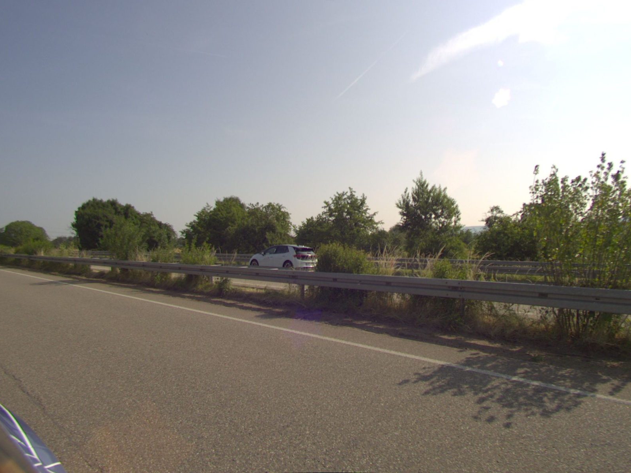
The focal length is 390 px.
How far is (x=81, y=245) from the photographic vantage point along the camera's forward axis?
75.5 meters

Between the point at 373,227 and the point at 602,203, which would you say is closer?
the point at 602,203

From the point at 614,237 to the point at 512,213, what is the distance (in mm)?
25988

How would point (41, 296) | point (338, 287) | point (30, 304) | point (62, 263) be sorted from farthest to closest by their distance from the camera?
point (62, 263) → point (41, 296) → point (30, 304) → point (338, 287)

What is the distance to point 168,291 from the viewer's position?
12741mm

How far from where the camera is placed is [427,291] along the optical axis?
6716mm

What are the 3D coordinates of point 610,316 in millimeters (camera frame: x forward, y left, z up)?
(5025, -3889, -1025)

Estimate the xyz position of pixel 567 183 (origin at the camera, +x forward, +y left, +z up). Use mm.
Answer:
(5797, -3825, 779)

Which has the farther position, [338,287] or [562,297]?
[338,287]

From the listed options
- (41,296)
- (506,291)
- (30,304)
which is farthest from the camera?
(41,296)

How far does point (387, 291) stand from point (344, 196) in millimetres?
32660

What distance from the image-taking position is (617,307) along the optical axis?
4.84 metres

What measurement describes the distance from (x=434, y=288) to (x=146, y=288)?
418 inches

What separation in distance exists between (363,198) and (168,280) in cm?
2741

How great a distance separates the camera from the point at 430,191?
42.0m

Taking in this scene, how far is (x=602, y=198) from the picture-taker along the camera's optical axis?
554 cm

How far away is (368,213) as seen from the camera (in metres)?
38.5

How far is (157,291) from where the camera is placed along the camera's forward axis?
12.8m

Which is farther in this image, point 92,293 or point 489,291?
point 92,293

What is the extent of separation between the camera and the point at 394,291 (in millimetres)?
7300

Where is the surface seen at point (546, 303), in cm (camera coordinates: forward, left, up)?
(542, -325, -92)

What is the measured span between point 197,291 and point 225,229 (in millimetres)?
37575

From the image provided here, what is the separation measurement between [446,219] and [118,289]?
3281 centimetres
